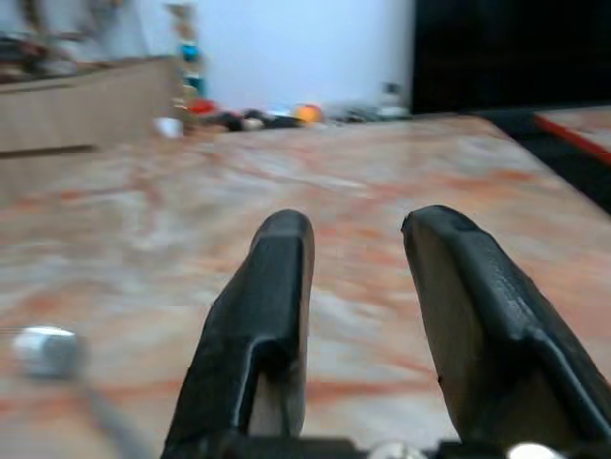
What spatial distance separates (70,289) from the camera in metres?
0.41

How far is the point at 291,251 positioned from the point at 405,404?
0.22 metres

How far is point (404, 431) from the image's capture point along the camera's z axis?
236mm

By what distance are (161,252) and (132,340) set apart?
0.14 meters

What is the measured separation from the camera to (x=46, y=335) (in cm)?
30.6

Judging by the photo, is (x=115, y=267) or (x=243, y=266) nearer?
(x=243, y=266)

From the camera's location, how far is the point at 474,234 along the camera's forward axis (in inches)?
2.96

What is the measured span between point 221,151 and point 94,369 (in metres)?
0.62

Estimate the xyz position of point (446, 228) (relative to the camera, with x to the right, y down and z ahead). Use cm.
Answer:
(2.9, 0.0, 7.9)

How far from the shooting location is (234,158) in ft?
2.67

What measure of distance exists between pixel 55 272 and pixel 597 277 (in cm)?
57.0

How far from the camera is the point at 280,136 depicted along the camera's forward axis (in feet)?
2.99

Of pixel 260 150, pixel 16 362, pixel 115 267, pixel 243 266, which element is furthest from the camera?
pixel 260 150

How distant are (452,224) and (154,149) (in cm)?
93.8

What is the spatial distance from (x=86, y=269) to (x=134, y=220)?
122 millimetres

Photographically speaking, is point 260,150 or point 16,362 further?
point 260,150

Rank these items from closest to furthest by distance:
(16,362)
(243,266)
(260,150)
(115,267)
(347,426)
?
(243,266) < (347,426) < (16,362) < (115,267) < (260,150)

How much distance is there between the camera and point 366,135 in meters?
0.87

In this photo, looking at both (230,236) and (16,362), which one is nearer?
(16,362)

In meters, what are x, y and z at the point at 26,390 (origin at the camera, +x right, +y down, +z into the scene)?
(-0.216, 0.126, 0.293)

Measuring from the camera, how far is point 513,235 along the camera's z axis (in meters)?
0.43

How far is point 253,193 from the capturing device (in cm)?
60.3

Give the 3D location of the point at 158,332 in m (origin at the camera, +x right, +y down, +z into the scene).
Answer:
(-0.131, 0.093, 0.337)
